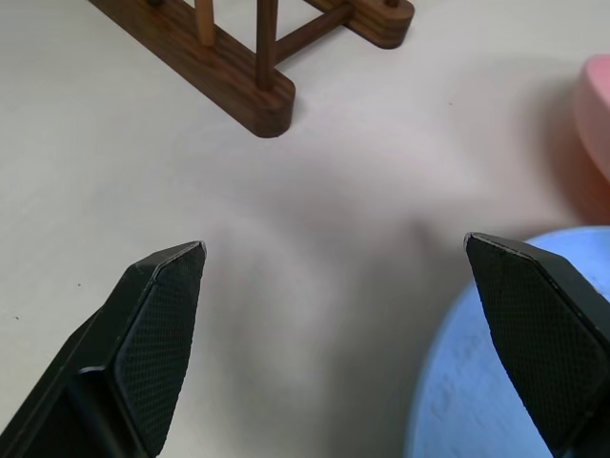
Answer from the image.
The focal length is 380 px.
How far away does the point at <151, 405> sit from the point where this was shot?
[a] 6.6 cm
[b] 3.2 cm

a

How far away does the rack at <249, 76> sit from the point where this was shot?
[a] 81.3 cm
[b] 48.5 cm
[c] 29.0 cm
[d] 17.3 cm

d

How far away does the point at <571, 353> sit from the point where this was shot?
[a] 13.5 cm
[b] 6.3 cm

b

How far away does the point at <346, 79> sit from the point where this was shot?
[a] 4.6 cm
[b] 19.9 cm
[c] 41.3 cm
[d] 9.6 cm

b

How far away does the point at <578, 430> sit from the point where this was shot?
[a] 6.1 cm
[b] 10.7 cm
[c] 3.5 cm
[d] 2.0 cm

a

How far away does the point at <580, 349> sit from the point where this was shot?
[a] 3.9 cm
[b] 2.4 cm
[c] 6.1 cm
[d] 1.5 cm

c

